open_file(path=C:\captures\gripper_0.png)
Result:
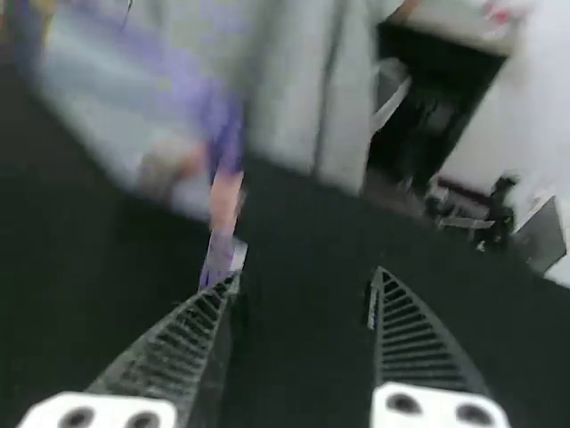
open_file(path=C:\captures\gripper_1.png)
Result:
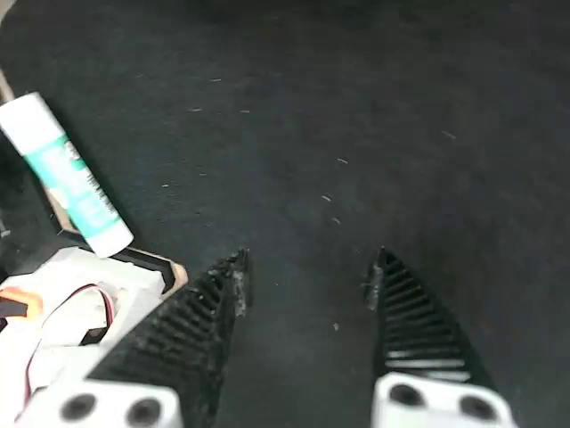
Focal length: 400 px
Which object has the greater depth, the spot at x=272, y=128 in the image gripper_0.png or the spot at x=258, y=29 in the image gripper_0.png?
the spot at x=272, y=128 in the image gripper_0.png
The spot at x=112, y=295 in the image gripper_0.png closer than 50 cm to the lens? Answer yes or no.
yes
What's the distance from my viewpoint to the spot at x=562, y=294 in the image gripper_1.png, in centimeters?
23.5 cm
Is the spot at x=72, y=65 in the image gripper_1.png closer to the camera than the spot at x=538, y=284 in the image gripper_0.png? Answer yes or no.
yes
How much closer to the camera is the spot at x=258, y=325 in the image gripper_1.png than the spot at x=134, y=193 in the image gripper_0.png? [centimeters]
15.1 cm
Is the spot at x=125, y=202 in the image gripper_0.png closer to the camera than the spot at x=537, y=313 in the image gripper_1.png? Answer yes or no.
no
